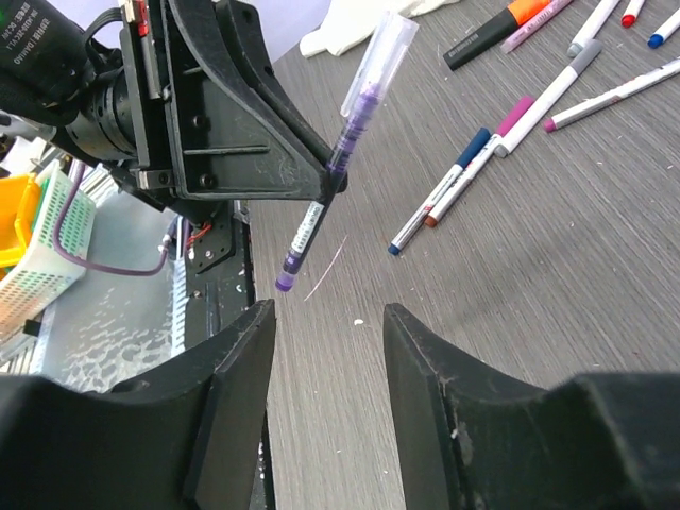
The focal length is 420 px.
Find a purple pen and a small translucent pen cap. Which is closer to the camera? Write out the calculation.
Purple pen: pixel (527, 27), depth ≈ 39.6 cm
Small translucent pen cap: pixel (390, 41), depth ≈ 15.6 cm
Depths: 15.6 < 39.6
Closer: small translucent pen cap
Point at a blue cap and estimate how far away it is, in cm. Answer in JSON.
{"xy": [655, 41], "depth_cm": 32.0}
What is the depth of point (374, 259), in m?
0.396
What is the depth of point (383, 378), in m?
0.339
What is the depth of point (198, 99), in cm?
21.0
